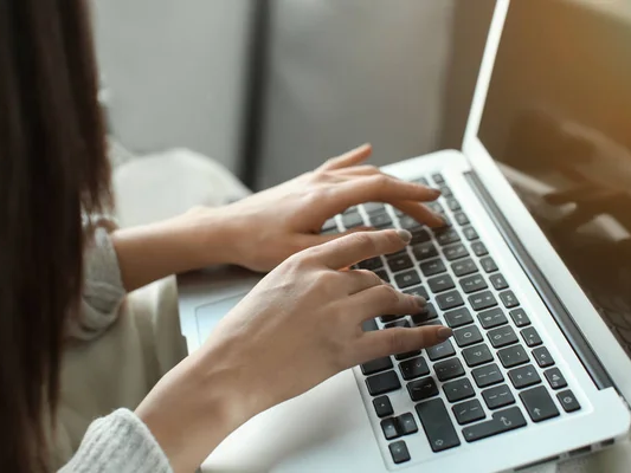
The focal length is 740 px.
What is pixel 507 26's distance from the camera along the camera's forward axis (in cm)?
66

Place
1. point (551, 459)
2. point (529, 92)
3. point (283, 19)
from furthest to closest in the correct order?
point (283, 19) > point (529, 92) > point (551, 459)

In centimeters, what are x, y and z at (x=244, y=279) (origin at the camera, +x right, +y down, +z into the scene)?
(-7, 4, 69)

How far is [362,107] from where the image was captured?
1004 mm

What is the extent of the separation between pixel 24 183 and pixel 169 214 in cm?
51

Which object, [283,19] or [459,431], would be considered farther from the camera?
[283,19]

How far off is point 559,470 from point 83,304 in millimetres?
411

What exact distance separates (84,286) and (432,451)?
0.35 m

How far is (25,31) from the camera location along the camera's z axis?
453 millimetres

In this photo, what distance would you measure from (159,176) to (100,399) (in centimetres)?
44

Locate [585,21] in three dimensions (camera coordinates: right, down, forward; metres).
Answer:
(0.20, -0.16, 0.55)

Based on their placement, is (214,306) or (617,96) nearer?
(617,96)

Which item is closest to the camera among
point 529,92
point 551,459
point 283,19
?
point 551,459

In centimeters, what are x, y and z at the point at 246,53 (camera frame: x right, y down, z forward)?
(-11, -29, 118)

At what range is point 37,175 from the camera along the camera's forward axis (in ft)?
1.66

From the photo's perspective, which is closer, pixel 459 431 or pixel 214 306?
pixel 459 431

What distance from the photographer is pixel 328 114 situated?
1.06 m

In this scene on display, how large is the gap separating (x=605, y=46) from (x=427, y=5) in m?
0.38

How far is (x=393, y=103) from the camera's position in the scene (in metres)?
0.96

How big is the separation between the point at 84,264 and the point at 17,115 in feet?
0.65

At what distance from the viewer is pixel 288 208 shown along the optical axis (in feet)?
2.22

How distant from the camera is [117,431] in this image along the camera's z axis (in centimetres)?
50

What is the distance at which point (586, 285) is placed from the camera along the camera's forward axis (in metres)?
0.55
